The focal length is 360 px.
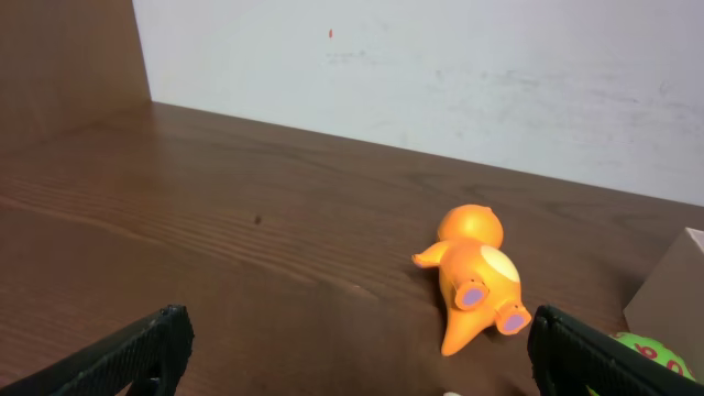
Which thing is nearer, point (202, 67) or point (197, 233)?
point (197, 233)

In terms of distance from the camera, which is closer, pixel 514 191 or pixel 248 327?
pixel 248 327

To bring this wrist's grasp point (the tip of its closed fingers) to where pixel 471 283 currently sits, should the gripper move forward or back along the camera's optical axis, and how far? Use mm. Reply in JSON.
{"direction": "forward", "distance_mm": 163}

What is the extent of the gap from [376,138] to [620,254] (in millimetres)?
390

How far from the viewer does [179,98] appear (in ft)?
2.242

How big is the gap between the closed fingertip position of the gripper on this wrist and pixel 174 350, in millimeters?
45

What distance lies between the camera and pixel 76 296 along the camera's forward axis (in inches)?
11.71

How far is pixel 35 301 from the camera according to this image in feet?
0.949

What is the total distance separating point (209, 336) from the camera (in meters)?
0.279

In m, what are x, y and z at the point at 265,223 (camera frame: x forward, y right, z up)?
(0.409, -0.102, -0.029)

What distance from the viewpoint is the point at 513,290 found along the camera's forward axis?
271mm

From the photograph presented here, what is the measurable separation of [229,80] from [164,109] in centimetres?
14.3

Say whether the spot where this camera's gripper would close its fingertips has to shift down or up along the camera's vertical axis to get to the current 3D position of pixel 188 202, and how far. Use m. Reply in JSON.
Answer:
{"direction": "up", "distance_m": 0.029}

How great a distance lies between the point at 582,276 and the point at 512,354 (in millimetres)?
157

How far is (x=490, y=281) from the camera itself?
269mm

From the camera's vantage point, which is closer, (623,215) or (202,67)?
(623,215)

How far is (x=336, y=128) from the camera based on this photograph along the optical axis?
639mm

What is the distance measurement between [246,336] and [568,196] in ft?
1.635

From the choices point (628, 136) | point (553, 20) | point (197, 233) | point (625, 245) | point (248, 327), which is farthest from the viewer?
point (628, 136)

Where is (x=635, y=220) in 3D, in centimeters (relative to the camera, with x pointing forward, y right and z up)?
(50.1, 39.7, -3.1)

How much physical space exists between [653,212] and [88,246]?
72.8 centimetres

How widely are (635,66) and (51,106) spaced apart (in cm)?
83.5

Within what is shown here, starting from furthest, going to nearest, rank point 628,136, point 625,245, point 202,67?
point 202,67 → point 628,136 → point 625,245

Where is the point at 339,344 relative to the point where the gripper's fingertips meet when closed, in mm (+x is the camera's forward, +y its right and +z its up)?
(190, -11, -83)

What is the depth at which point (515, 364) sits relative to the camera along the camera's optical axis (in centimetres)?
28.5

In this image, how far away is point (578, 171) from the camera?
58.0cm

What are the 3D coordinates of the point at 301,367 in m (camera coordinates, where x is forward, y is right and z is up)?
(0.265, -0.039, -0.126)
